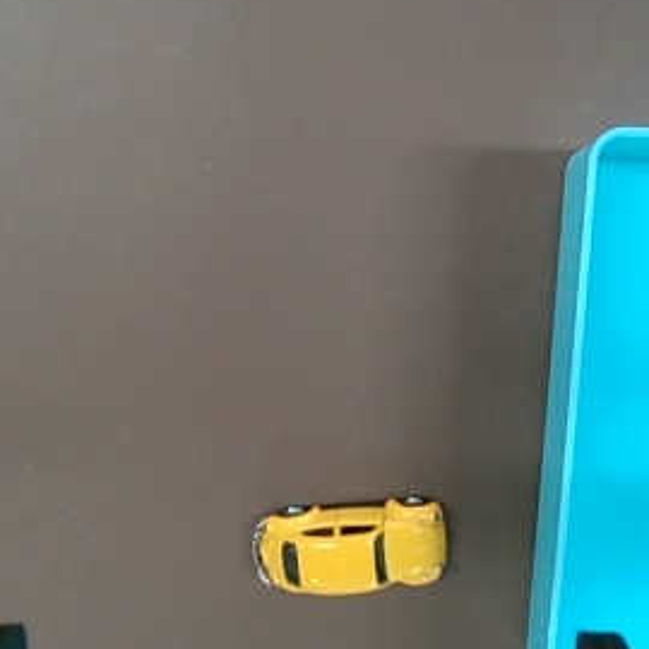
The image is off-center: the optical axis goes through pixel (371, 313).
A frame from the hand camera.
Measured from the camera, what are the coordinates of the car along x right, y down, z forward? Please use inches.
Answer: (-0.4, 5.0, 19.9)
